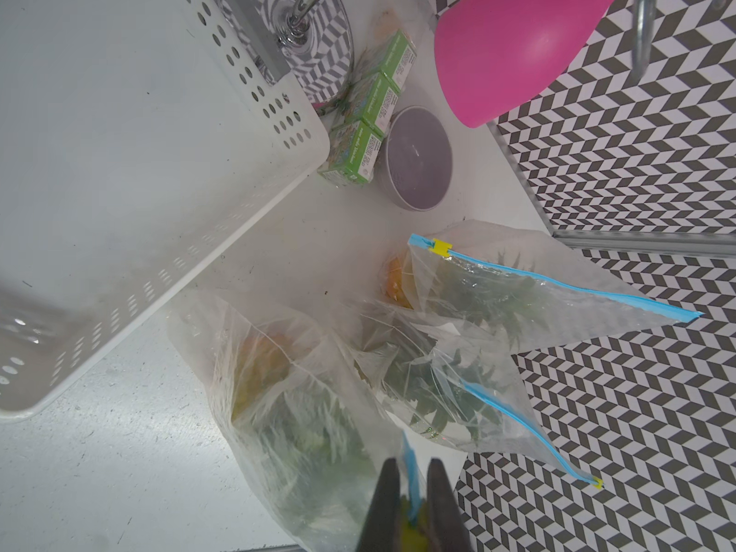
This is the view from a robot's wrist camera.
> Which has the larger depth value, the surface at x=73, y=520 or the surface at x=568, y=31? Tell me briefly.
The surface at x=73, y=520 is the more distant one.
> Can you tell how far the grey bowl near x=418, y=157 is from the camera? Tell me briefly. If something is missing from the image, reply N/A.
It's roughly 17.1 inches from the lens.
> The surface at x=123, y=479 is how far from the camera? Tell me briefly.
It's about 12.5 inches away.
